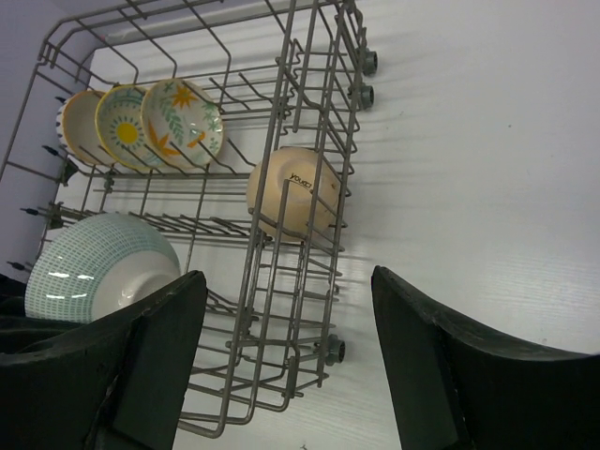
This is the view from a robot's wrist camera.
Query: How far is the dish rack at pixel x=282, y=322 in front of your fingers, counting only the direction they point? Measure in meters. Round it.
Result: 0.12 m
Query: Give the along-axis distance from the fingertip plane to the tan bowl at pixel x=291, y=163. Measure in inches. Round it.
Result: 9 in
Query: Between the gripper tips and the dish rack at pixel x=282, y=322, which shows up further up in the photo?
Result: the gripper tips
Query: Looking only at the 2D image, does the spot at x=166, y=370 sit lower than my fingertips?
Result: yes
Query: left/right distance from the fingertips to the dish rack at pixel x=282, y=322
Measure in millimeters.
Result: 18 mm to the left
